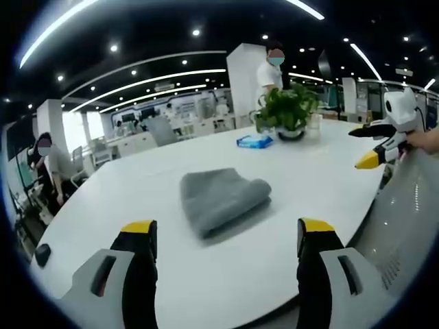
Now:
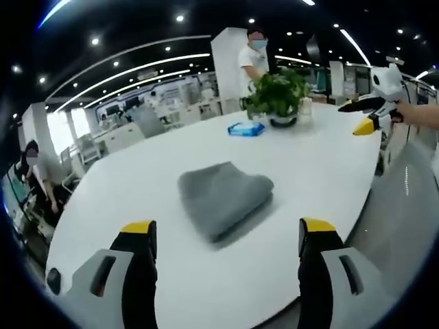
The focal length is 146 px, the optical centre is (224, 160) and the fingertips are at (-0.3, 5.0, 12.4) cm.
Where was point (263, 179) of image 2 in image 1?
[261, 183]
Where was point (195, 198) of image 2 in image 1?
[193, 197]
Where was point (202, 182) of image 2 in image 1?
[202, 184]
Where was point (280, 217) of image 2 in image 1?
[278, 221]
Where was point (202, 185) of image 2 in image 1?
[202, 186]
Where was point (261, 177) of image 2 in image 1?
[260, 181]
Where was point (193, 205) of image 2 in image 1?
[190, 203]
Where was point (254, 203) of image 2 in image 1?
[250, 204]
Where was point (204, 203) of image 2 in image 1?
[201, 202]
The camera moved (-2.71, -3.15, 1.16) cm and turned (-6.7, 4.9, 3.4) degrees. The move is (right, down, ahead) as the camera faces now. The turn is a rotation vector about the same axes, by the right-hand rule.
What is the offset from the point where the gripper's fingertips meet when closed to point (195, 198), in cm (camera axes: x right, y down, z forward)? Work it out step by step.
In image 1: (193, 197)
Lens distortion: small
Without the rotation = (193, 197) rotated by (6.7, -4.9, -3.4) degrees = (182, 182)
Shift in y = 182 - 198 = -16 px
Pixels from centre = 182 - 160 = 22 px
Depth = (focal length · move down - pixels from centre · move ahead) / shift = (146 · (-3.15) - 22 · 1.16) / (-16) = (-459.9 - 25.52) / (-16) = -485.42 / (-16) = 30.3 cm
Right of the camera ≈ -6.4 cm
Down from the camera ≈ 8.3 cm
From the fingertips = (right, down, depth) - fingertips = (-6.4, 8.3, 30.3) - (-0.3, 5.0, 12.4) = (-6.1, 3.3, 17.9) cm
Would closing now pinch that exact spot? no
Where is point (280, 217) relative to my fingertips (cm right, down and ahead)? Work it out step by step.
In image 1: (278, 221)
Lens distortion: large, but it has little effect on this depth
Without the rotation = (278, 221) rotated by (6.7, -4.9, -3.4) degrees = (265, 198)
Shift in y = 198 - 217 = -19 px
Pixels from centre = 198 - 160 = 38 px
Depth = (focal length · move down - pixels from centre · move ahead) / shift = (146 · (-3.15) - 38 · 1.16) / (-19) = (-459.9 - 44.08) / (-19) = -503.98 / (-19) = 26.5 cm
Right of the camera ≈ 11.4 cm
Down from the camera ≈ 11.7 cm
From the fingertips = (right, down, depth) - fingertips = (11.4, 11.7, 26.5) - (-0.3, 5.0, 12.4) = (11.7, 6.7, 14.1) cm
Would closing now pinch that exact spot? no
